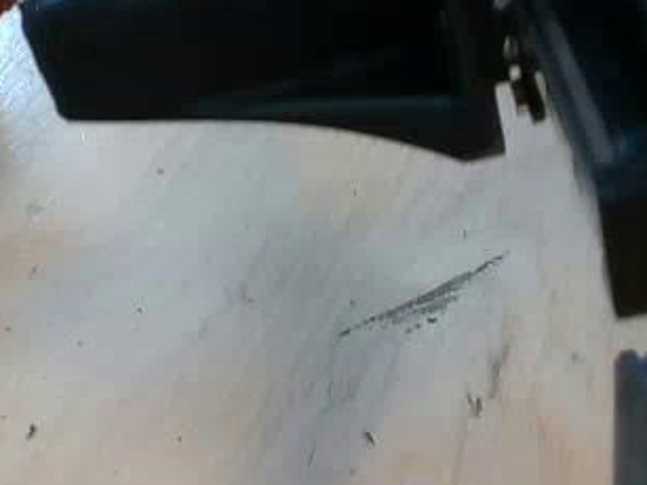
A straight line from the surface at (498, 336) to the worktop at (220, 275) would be eight centimetres long.
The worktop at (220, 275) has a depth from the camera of thirty-seven centimetres.
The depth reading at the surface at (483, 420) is thirty-four centimetres.
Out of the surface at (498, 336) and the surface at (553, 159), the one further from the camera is the surface at (553, 159).
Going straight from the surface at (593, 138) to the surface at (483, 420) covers twenty centimetres.
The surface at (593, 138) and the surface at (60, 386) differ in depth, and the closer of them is the surface at (593, 138).
